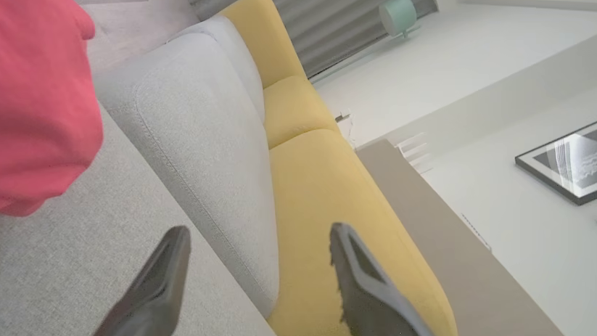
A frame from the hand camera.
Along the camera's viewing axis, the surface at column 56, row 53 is 13.9cm out.
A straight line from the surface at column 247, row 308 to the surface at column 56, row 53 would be 42.7cm long.
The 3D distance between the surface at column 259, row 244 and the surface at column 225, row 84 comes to 59.4cm.
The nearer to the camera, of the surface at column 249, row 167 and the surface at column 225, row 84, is the surface at column 249, row 167.
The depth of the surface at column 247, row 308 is 48.5cm.
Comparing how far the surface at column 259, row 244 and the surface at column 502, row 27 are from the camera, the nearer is the surface at column 259, row 244.
